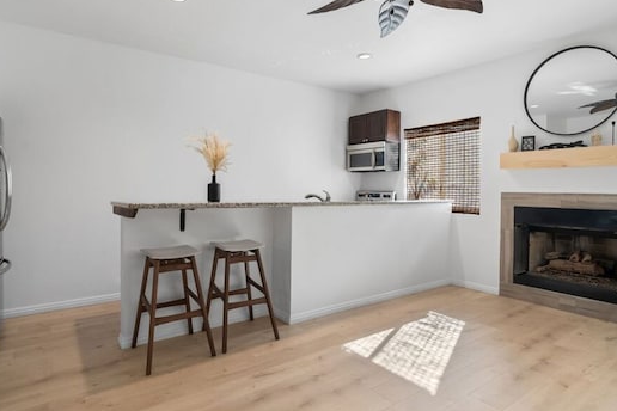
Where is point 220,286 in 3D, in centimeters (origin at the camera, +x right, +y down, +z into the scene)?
(-71, 65, 306)

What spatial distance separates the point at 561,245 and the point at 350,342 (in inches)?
104

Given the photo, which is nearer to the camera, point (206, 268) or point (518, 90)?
point (206, 268)

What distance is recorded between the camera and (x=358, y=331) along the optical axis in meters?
2.98

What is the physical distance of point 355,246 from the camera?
353 cm

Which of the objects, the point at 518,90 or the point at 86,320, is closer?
the point at 86,320

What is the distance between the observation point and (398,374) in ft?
7.57

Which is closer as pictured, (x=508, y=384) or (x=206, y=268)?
(x=508, y=384)

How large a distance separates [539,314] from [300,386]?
2.51m

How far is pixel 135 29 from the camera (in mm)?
3327

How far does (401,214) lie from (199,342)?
2297 millimetres

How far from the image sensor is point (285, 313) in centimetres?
319

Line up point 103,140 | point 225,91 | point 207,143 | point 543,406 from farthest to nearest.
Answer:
point 225,91 → point 103,140 → point 207,143 → point 543,406

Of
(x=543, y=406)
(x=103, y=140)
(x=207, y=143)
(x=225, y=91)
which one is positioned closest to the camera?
(x=543, y=406)

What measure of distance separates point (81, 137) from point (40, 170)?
17.9 inches

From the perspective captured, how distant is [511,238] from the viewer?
4.00 meters

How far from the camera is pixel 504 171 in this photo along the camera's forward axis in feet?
13.3

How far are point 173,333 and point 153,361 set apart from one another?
1.30ft

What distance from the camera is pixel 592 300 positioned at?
343 centimetres

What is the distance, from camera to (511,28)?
3.21 meters

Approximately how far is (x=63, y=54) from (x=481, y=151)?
14.4ft

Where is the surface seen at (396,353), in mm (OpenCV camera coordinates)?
(603, 1009, 2604)

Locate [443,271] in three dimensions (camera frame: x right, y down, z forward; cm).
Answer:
(160, 79, 448)
